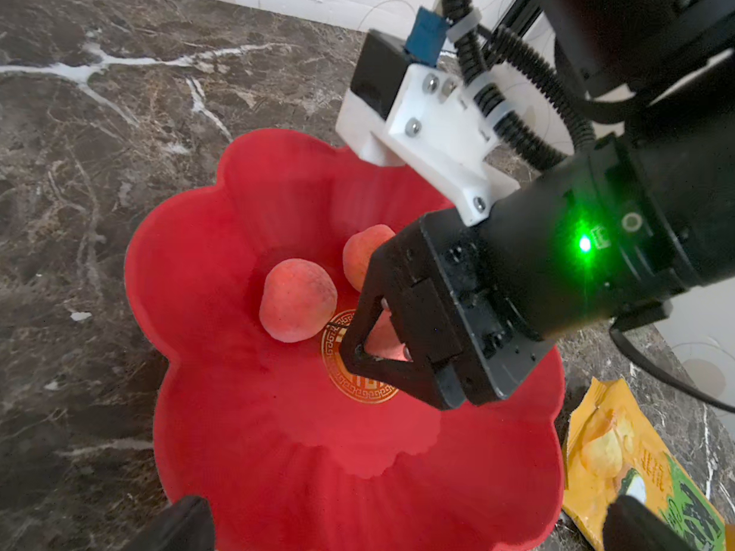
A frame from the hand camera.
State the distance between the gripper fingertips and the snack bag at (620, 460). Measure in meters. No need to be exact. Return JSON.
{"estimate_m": 0.28}

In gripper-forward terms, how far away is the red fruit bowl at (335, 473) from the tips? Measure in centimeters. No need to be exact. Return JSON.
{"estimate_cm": 8}

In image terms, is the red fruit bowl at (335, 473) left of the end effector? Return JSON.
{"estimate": true}

